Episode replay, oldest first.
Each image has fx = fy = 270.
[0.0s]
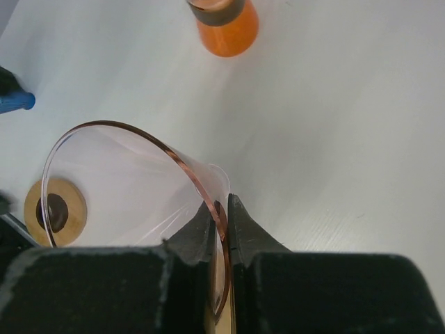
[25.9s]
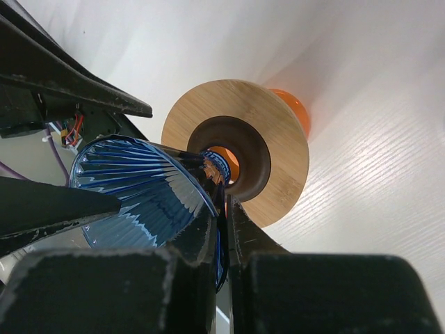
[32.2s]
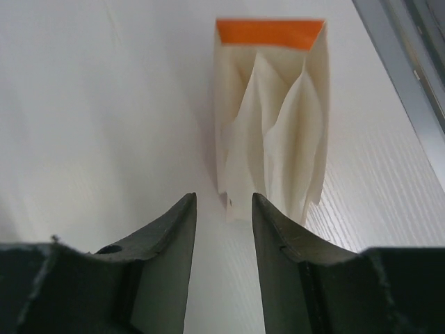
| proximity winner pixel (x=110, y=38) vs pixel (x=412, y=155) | pixel (x=412, y=155) |
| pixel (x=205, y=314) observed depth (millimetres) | 261 |
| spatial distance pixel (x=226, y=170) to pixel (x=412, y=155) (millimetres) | 176 |
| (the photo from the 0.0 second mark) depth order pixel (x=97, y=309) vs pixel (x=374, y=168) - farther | pixel (x=374, y=168) |
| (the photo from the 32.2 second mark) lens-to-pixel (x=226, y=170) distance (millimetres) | 178 |
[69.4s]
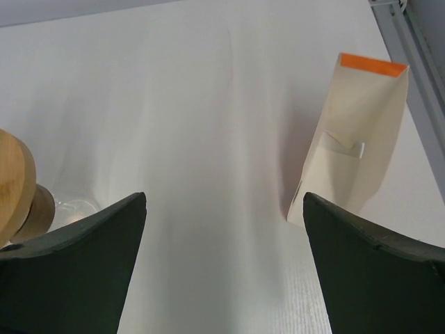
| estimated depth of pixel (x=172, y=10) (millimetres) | 455 |
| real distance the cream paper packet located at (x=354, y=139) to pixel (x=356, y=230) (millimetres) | 251 |
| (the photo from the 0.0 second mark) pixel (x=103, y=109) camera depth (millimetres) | 449 |
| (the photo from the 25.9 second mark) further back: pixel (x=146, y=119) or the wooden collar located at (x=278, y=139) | pixel (x=146, y=119) |
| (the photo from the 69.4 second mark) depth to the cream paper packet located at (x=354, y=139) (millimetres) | 313 |
